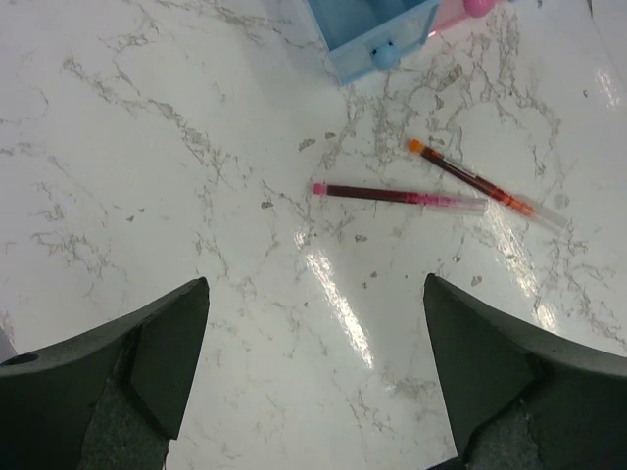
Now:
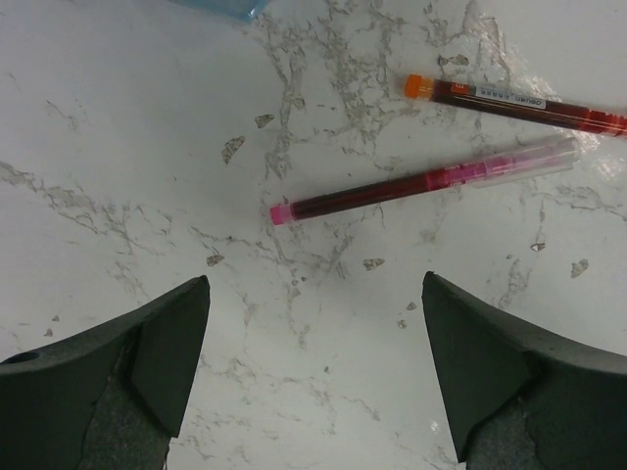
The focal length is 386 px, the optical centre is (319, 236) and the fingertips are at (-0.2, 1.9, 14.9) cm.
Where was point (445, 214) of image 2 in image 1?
[410, 222]
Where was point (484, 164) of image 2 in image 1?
[438, 198]
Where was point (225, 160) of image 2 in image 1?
[299, 149]
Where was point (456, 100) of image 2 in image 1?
[433, 159]
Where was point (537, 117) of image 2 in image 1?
[470, 182]
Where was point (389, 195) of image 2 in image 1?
[383, 198]
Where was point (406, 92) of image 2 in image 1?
[408, 147]
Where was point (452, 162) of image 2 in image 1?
[422, 191]
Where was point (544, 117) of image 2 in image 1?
[474, 183]
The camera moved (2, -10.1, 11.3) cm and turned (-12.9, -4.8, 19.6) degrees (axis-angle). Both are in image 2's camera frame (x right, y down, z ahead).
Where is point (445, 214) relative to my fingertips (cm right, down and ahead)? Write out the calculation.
In image 1: (410, 222)
Lens distortion: small
Corrected for the turn = (410, 222) rotated by (12.9, 4.8, -19.6) degrees = (423, 95)
Parallax in y = 95 − 214 = -119 px
Pixels from centre = 95 − 236 = -141 px
Depth = (focal length × move down − pixels from centre × move ahead) / parallax = (386 × (-10.1) − (-141) × 11.3) / (-119) = (-3898.6 − (-1593.3)) / (-119) = -2305.3 / (-119) = 19.4 cm
Right of the camera = (x − centre x) × depth / focal length = (445 − 319) × 19.4 / 386 = 6.3 cm
Down from the camera = (y − centre y) × depth / focal length = (214 − 236) × 19.4 / 386 = -1.1 cm
From the fingertips = (right, down, depth) − fingertips = (6.3, -1.1, 19.4) − (-0.2, 1.9, 14.9) = (6.5, -3.0, 4.5) cm
Between the fingers? no
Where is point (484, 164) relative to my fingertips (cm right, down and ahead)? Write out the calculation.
In image 1: (438, 198)
Lens distortion: small
Corrected for the turn = (438, 198) rotated by (12.9, 4.8, -19.6) degrees = (445, 58)
Parallax in y = 58 − 164 = -106 px
Pixels from centre = 58 − 236 = -178 px
Depth = (focal length × move down − pixels from centre × move ahead) / parallax = (386 × (-10.1) − (-178) × 11.3) / (-106) = (-3898.6 − (-2011.4)) / (-106) = -1887.2 / (-106) = 17.8 cm
Right of the camera = (x − centre x) × depth / focal length = (484 − 319) × 17.8 / 386 = 7.6 cm
Down from the camera = (y − centre y) × depth / focal length = (164 − 236) × 17.8 / 386 = -3.3 cm
From the fingertips = (right, down, depth) − fingertips = (7.6, -3.3, 17.8) − (-0.2, 1.9, 14.9) = (7.8, -5.2, 2.9) cm
Between the fingers? no
